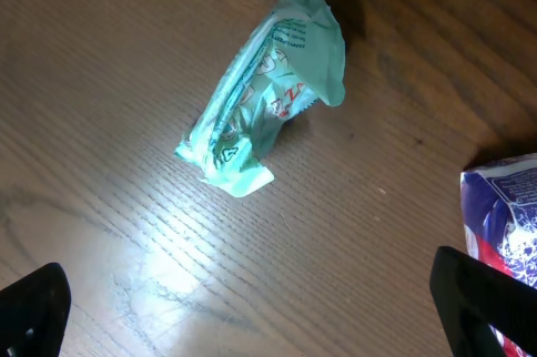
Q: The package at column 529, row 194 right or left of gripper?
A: right
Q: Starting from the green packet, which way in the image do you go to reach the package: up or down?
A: down
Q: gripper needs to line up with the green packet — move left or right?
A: right
